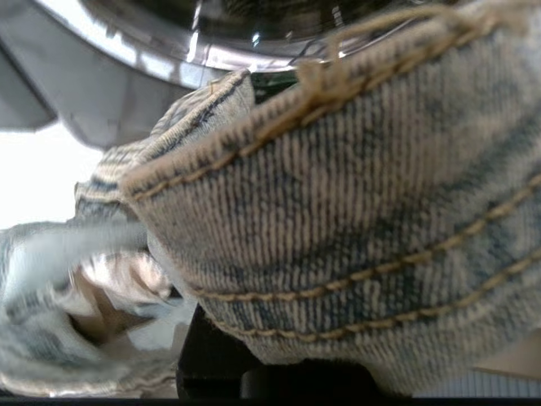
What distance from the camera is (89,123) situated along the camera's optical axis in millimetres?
662

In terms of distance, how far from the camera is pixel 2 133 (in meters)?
0.74

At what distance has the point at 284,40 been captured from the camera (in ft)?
1.44

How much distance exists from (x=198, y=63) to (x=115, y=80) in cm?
14.9

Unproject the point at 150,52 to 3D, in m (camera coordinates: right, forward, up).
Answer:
(-0.148, 0.448, 0.185)

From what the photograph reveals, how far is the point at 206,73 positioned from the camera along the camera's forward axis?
1.562ft

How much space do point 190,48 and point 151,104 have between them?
162mm

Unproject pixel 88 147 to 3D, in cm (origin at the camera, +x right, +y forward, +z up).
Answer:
(-38.7, 76.6, 11.8)

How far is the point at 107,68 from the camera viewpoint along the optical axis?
500 millimetres

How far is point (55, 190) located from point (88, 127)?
0.17 meters

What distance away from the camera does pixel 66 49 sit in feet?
1.55

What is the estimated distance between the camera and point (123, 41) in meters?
0.43

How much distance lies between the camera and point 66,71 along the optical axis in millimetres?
520

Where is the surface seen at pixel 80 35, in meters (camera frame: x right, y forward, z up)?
(-0.234, 0.442, 0.207)

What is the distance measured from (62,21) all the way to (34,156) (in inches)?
17.42

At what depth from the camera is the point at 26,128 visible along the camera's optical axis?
2.431ft
